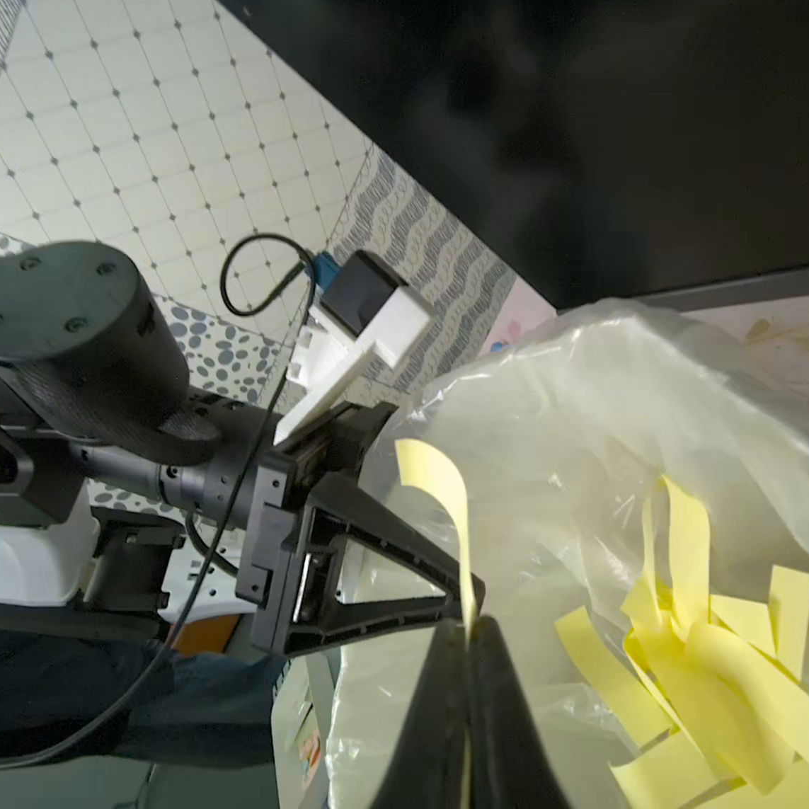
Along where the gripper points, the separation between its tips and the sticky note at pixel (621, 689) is 7.6 cm.
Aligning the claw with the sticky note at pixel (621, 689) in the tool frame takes 7.3 cm to the right and 13.2 cm down.
